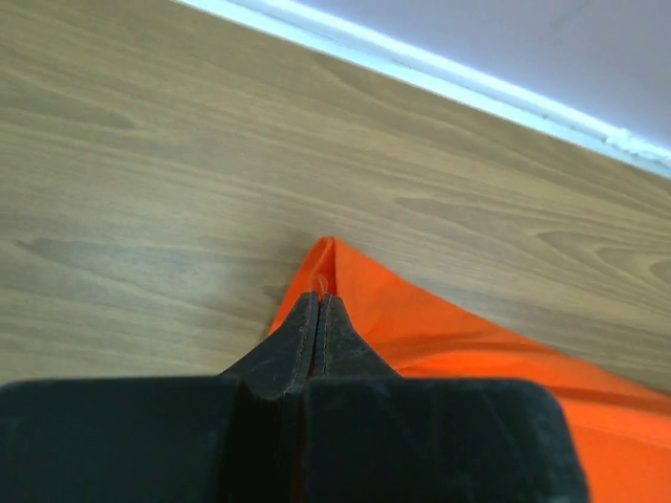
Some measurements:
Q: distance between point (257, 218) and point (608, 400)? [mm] 244
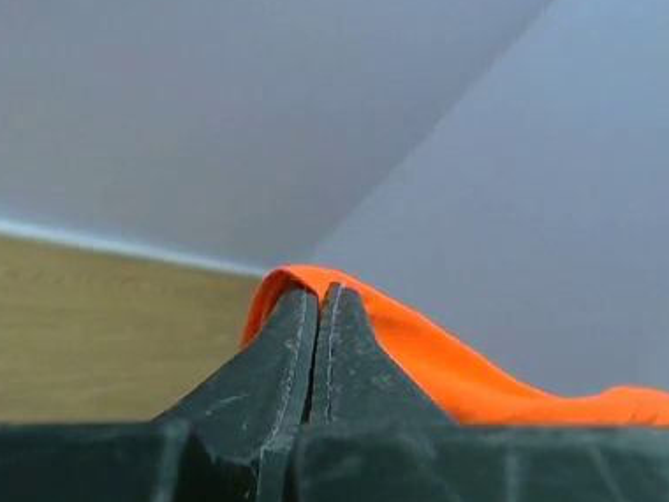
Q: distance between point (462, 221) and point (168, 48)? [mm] 512
